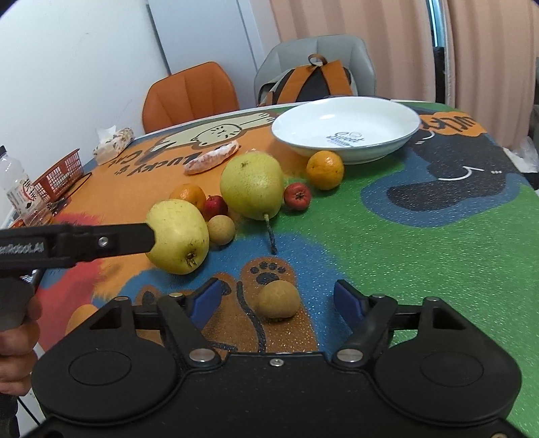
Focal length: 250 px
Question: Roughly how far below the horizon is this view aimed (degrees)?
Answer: 39

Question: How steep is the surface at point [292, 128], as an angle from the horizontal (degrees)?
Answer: 37

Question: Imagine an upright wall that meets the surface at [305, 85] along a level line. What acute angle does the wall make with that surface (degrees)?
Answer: 56

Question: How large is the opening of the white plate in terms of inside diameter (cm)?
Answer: 19

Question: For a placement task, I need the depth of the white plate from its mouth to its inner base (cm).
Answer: 3

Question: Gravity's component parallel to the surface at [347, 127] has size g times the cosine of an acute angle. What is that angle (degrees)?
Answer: 81

